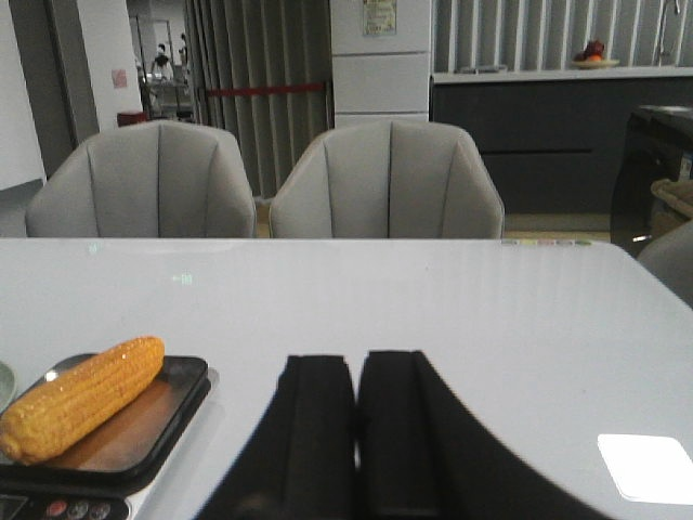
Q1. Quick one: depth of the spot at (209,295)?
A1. 0.704 meters

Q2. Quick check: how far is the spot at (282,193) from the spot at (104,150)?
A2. 0.435 meters

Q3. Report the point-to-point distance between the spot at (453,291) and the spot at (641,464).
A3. 0.323 meters

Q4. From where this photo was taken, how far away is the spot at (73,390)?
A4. 0.364 meters

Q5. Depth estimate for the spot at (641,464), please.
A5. 0.392 meters

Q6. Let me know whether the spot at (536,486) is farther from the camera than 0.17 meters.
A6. No

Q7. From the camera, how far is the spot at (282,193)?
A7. 1.151 meters

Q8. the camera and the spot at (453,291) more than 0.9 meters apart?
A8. No

